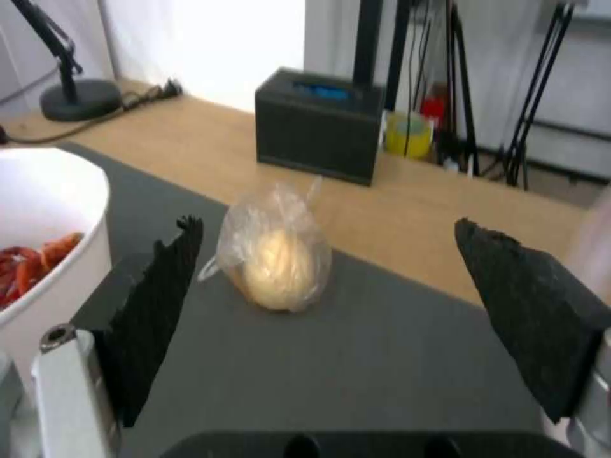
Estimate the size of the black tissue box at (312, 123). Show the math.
Real size ~ 19.8 cm
Opposite edges: (255, 111), (378, 137)
Apparent size = sqrt((378 - 255)**2 + (137 - 111)**2) = 126 px
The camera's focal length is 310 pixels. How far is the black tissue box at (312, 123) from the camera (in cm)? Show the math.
Distance = focal length * real size / apparent size = 310 * 19.8 / 126 = 48.7 cm
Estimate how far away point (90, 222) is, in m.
0.333
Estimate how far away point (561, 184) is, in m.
2.331
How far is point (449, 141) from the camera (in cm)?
222.6
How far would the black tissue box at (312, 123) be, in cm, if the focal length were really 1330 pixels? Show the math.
Distance = focal length * real size / apparent size = 1330 * 19.8 / 126 = 209.0 cm
